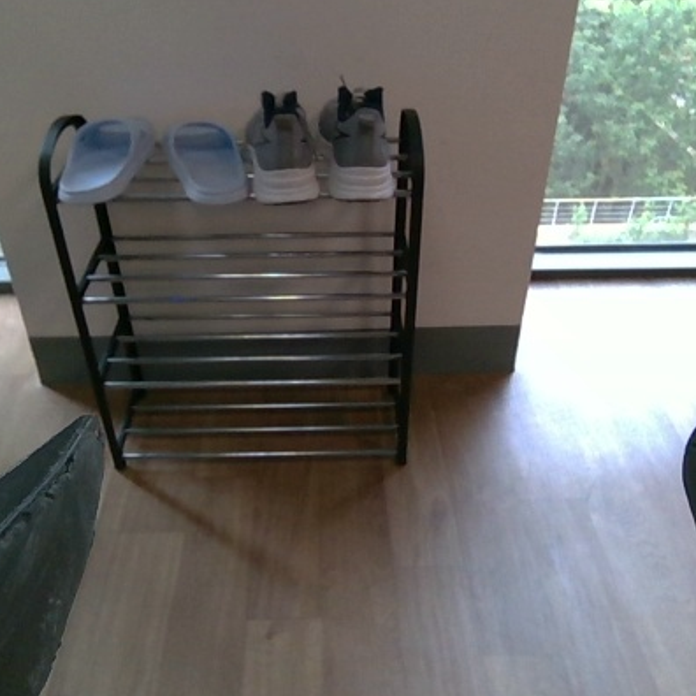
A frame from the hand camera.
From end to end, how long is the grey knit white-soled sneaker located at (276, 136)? ~5.9in
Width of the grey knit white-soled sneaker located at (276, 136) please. ~3.4in
